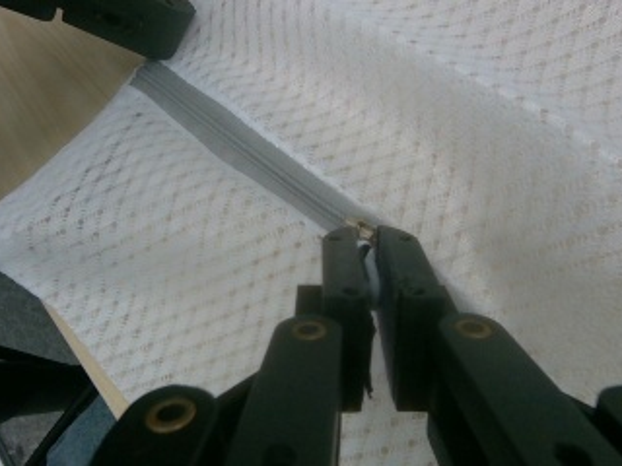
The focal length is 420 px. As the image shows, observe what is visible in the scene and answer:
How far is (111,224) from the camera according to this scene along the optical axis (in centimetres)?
16.4

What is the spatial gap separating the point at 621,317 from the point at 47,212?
196mm

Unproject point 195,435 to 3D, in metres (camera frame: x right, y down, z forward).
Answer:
(-0.014, 0.025, 0.053)

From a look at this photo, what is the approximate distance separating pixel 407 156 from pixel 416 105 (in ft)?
0.057

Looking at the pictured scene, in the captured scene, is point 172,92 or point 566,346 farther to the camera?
point 172,92

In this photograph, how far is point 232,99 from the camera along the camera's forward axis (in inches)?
6.40

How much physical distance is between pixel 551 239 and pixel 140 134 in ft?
0.494

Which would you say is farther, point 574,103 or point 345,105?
point 345,105

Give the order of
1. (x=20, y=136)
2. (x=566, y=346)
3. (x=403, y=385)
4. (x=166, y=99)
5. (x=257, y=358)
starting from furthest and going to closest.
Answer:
(x=20, y=136) → (x=166, y=99) → (x=257, y=358) → (x=566, y=346) → (x=403, y=385)

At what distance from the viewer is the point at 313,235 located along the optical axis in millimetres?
144

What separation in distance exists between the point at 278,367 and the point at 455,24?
5.10 inches

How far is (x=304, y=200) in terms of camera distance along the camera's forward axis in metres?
0.147

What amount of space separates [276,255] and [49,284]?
0.093m

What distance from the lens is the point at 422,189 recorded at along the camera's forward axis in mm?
135

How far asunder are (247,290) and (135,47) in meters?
0.103

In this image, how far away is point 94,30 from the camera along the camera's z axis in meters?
0.152

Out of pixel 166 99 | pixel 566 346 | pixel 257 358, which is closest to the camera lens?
pixel 566 346

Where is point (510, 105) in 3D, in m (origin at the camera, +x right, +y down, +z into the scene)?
(0.062, -0.040, 0.129)

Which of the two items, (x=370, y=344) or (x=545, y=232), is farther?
(x=545, y=232)

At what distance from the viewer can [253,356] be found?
5.69 inches

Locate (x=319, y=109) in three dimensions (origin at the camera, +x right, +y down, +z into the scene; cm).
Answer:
(0.3, -4.4, 15.1)

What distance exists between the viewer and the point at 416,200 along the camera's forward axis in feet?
0.444

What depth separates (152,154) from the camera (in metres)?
0.166
